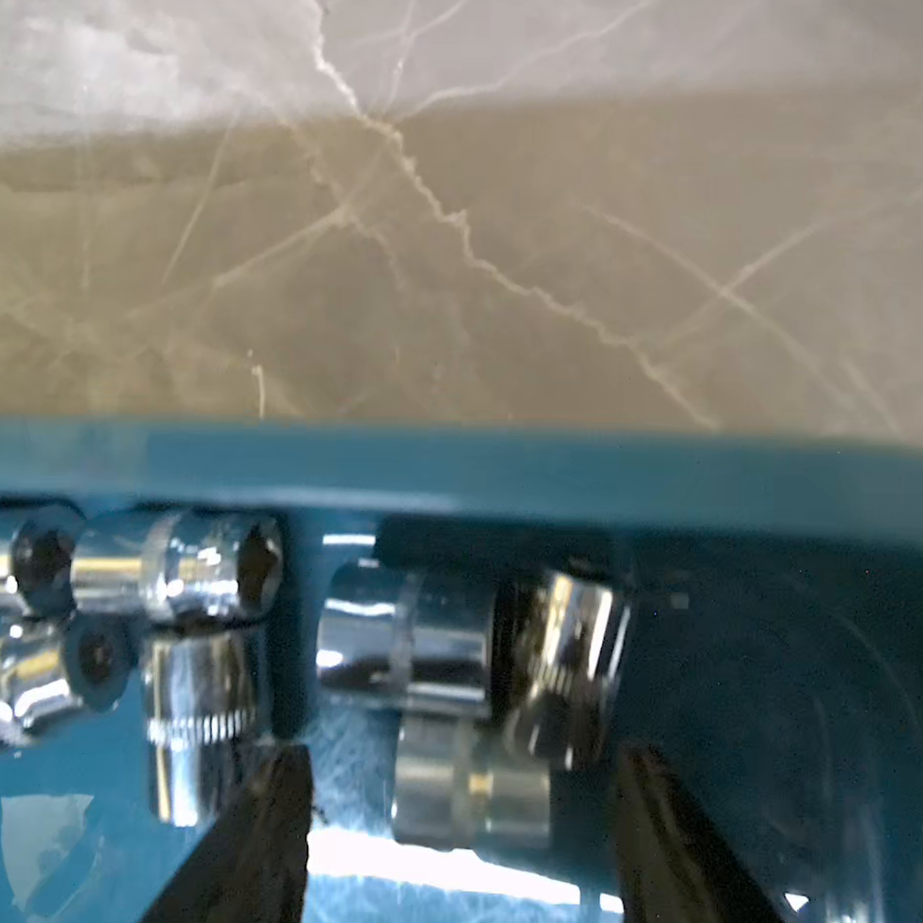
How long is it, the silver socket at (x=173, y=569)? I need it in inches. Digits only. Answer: 1.3
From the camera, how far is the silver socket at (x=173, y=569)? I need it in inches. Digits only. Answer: 3.9
